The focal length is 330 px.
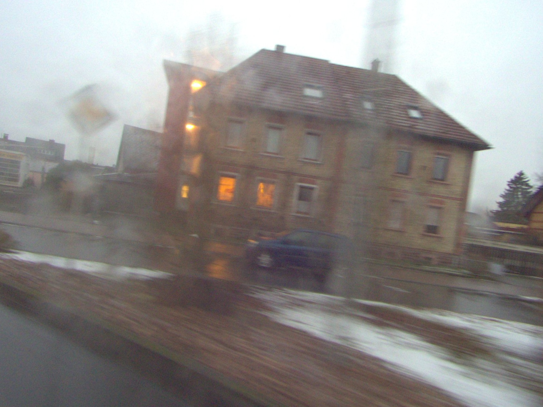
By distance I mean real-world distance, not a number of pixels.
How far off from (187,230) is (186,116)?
6.89ft

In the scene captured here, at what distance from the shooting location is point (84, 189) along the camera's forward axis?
20.2 m

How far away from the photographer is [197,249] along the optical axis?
636 centimetres

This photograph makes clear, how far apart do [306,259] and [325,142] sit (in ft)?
17.0

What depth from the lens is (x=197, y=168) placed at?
281 inches

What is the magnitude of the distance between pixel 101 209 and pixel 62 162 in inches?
205

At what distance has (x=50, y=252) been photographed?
27.7ft

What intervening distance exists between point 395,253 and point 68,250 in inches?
337

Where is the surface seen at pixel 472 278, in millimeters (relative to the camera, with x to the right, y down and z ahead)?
(9324, 3379, 15367)

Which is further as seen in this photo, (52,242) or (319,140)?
(52,242)

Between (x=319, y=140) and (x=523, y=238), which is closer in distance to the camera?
(x=319, y=140)

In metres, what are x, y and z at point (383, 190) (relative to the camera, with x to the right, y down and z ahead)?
(2.11, -0.24, 6.28)

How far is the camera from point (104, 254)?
9.14 meters

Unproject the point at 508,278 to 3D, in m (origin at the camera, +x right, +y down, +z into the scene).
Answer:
(12.28, 3.77, 17.12)

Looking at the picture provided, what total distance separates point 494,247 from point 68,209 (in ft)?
94.1

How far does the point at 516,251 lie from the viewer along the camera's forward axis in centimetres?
2204

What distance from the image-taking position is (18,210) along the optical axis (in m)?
16.1

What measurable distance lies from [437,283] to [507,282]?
19.2 ft

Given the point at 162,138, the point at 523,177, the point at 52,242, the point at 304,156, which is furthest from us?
the point at 523,177

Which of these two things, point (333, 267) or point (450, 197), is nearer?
point (333, 267)

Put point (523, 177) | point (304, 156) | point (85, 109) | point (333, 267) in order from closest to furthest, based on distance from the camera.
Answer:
1. point (85, 109)
2. point (333, 267)
3. point (304, 156)
4. point (523, 177)

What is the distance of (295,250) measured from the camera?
35.2ft

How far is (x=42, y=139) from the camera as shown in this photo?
4.94 meters
